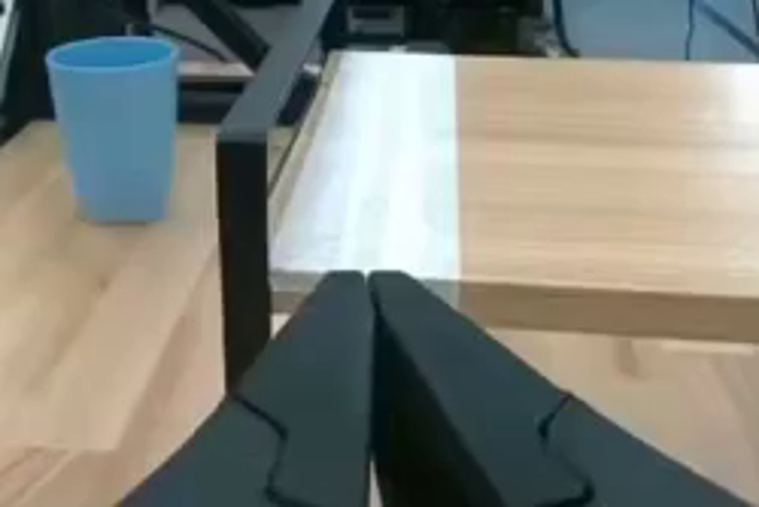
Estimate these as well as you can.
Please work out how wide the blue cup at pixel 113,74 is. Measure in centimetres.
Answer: 7.0 cm.
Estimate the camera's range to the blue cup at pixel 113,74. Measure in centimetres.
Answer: 57.9 cm.
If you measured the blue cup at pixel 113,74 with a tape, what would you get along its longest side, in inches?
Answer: 4.7 in.
